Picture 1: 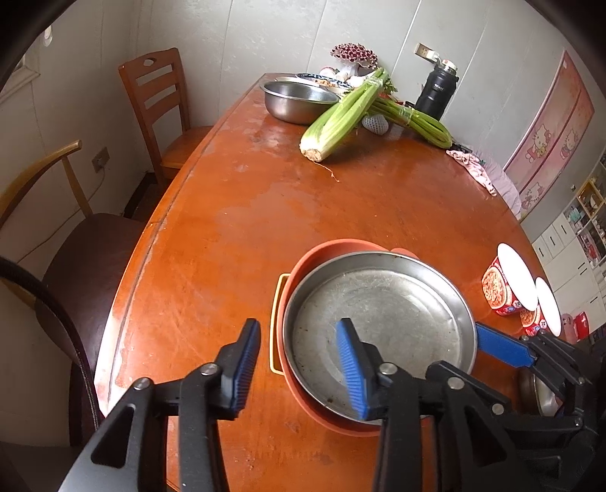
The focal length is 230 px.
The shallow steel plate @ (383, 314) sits 15.6 centimetres from the camera.
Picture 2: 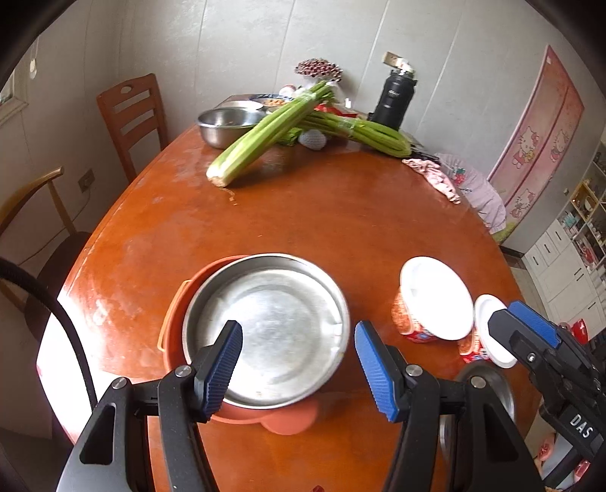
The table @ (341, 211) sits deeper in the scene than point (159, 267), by 12.7 centimetres.
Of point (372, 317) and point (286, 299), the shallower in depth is point (286, 299).
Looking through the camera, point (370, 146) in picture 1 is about 41.2 centimetres away.
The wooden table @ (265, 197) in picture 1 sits 26.0 centimetres from the camera.
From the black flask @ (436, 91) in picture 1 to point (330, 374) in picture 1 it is 82.8 centimetres.
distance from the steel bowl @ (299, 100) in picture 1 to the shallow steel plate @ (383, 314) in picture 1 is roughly 38.0 centimetres
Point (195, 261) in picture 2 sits 25.4 centimetres from the camera.
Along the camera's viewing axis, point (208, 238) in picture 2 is 27.8 centimetres out.
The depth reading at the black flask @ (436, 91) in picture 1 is 48.9 centimetres.
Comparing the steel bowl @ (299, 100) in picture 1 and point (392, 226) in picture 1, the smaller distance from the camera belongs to point (392, 226) in picture 1.
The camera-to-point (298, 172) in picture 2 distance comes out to 41.7 centimetres.
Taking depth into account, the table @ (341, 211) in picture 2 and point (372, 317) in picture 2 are 18.5 centimetres apart.
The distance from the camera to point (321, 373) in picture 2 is 15.9 centimetres.
